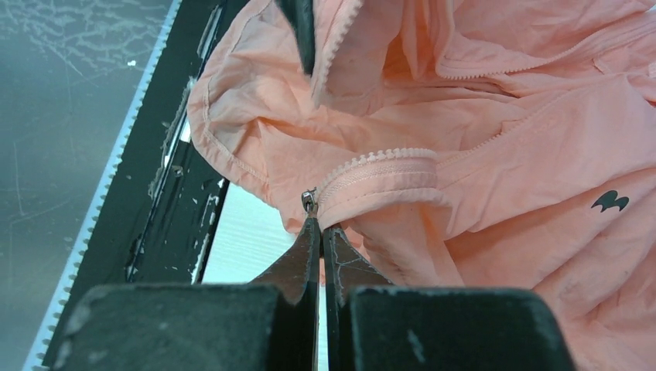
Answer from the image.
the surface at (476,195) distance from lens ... 226 millimetres
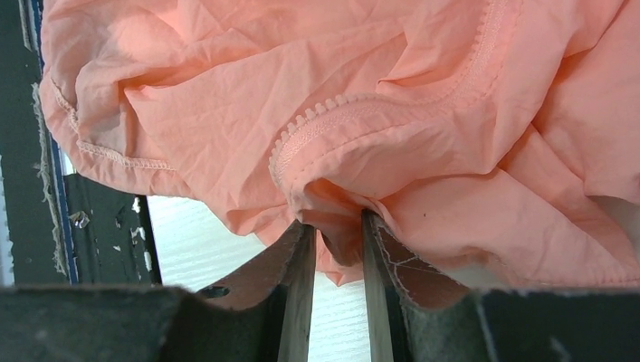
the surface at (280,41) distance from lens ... 203 millimetres
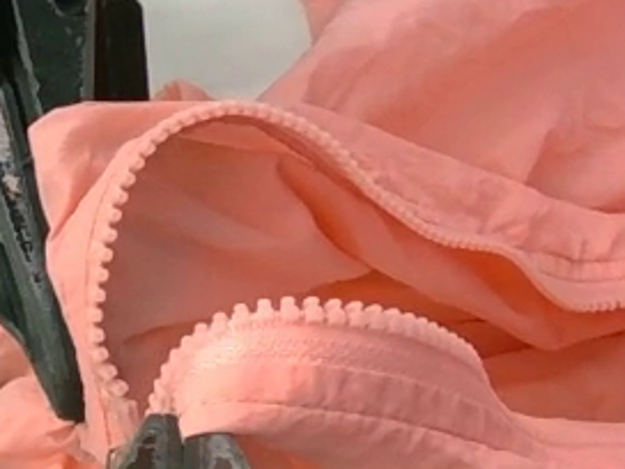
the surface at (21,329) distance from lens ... 203 millimetres
